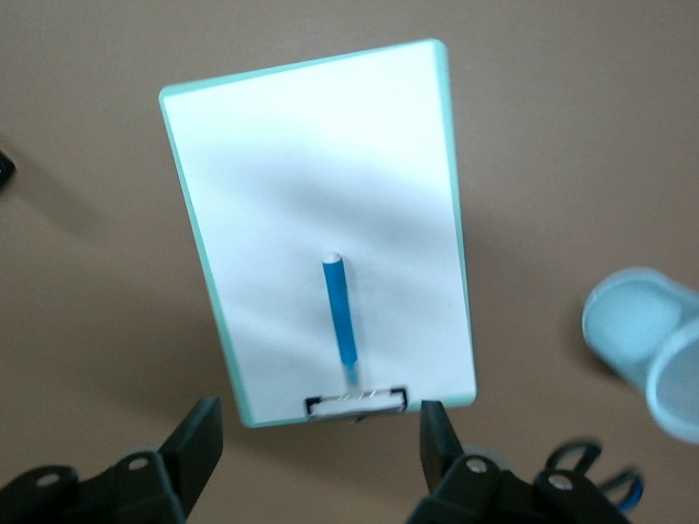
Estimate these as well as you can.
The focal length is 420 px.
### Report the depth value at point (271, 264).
Roughly 36.2 centimeters.

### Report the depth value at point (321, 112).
Roughly 32.7 centimeters.

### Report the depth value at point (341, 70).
Roughly 31.9 centimeters.

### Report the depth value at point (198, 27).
Roughly 31.7 centimeters.

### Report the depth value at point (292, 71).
Roughly 32.0 centimeters.

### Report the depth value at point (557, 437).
Roughly 39.8 centimeters.

